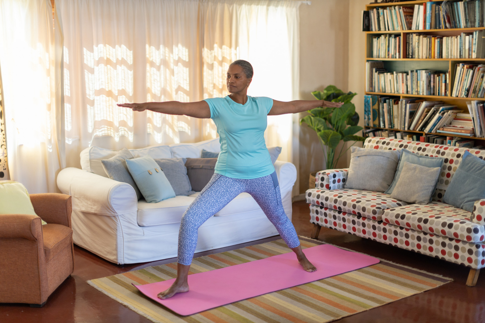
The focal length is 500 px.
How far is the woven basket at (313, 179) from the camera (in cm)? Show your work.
Edges: (313, 172), (311, 188)
Real size ≈ 19.1 cm
Size in the image = √((313 - 311)² + (188 - 172)²) = 16 px
Depth = focal length · real size / size in the image = 500 · 19.1 / 16 = 596.9 cm
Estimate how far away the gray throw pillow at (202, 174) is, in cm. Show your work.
Edges: (199, 157), (199, 191)
Real size ≈ 29.8 cm
Size in the image = 191 - 157 = 34 px
Depth = focal length · real size / size in the image = 500 · 29.8 / 34 = 438.2 cm
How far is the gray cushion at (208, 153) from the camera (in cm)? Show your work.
Edges: (201, 152), (217, 156)
Real size ≈ 16.2 cm
Size in the image = √((217 - 201)² + (156 - 152)²) = 16 px
Depth = focal length · real size / size in the image = 500 · 16.2 / 16 = 506.2 cm
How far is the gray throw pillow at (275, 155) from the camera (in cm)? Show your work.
Edges: (273, 146), (273, 164)
Real size ≈ 15.7 cm
Size in the image = 164 - 146 = 18 px
Depth = focal length · real size / size in the image = 500 · 15.7 / 18 = 436.1 cm
